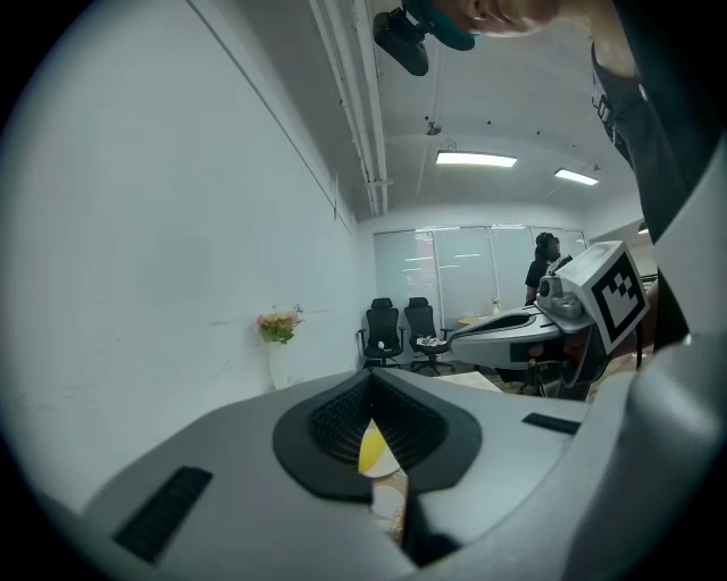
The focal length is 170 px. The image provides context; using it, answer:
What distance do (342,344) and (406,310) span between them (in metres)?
1.212

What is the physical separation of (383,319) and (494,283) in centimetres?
194.3

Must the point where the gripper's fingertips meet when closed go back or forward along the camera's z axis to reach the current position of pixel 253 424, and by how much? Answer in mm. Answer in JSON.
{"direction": "back", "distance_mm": 56}

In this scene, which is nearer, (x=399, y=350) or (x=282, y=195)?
(x=282, y=195)

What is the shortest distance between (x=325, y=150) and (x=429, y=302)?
246.4cm

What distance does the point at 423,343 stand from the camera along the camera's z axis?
7.107 ft

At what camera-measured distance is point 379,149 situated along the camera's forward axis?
142.2 centimetres

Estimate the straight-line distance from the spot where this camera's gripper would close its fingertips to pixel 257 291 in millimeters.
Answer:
697

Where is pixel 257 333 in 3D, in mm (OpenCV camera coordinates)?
(-424, 187, 631)

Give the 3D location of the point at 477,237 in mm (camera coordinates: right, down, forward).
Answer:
(1954, -836, 2484)

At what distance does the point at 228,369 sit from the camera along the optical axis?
46.8 cm

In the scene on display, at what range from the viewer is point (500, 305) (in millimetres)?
2351

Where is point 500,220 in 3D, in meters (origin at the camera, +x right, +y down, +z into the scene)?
(2.422, -1.164, 2.381)

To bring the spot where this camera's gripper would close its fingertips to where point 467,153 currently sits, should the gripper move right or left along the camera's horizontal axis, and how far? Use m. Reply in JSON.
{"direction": "right", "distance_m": 1.199}

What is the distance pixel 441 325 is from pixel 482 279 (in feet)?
3.309

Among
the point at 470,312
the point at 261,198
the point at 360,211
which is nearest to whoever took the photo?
the point at 261,198

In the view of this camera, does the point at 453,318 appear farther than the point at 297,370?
Yes

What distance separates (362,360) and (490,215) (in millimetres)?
3242

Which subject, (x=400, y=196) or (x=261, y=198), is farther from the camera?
(x=400, y=196)

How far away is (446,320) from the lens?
253.3 cm

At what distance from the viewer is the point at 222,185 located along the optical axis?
45.1cm

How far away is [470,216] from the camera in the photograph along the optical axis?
248.6cm

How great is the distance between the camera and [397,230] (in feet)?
8.853

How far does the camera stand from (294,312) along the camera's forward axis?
28.02 inches

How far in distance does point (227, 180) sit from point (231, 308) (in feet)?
1.528

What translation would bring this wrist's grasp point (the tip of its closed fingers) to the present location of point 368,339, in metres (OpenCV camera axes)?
(0.111, 0.727, 2.377)

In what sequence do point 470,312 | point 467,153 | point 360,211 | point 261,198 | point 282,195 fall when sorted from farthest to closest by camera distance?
point 360,211, point 470,312, point 467,153, point 282,195, point 261,198
